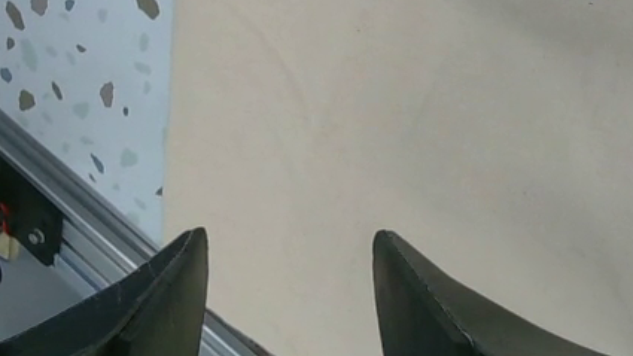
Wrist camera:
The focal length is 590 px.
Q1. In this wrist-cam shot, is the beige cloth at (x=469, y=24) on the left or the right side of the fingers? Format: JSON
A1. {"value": "right"}

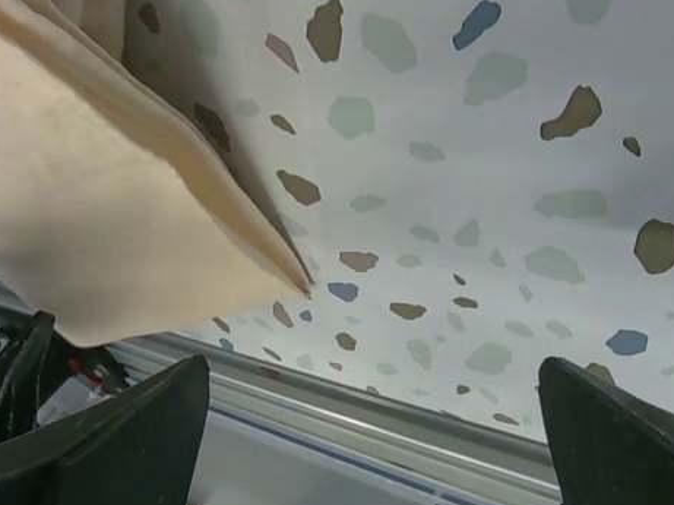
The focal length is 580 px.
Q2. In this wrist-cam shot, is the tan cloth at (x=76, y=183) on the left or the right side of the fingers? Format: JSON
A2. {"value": "left"}

